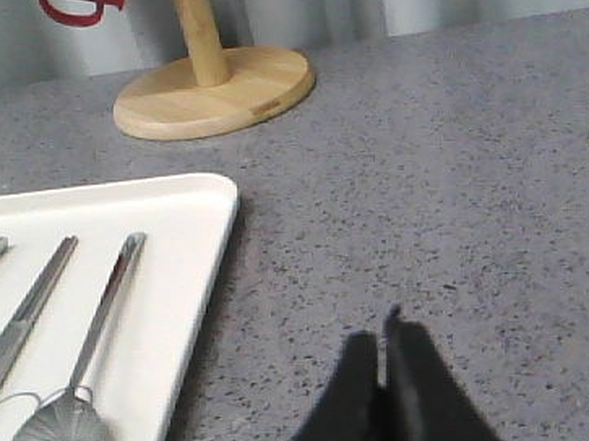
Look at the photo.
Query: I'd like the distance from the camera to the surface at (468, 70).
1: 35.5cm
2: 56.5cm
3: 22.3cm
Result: 2
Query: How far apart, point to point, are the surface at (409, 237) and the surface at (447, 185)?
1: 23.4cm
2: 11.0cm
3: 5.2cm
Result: 3
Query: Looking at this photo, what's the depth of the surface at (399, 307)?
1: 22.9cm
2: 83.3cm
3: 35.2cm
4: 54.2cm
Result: 3
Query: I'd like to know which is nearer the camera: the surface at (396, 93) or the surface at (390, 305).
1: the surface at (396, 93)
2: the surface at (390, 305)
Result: 2
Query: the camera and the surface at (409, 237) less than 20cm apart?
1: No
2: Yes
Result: 1
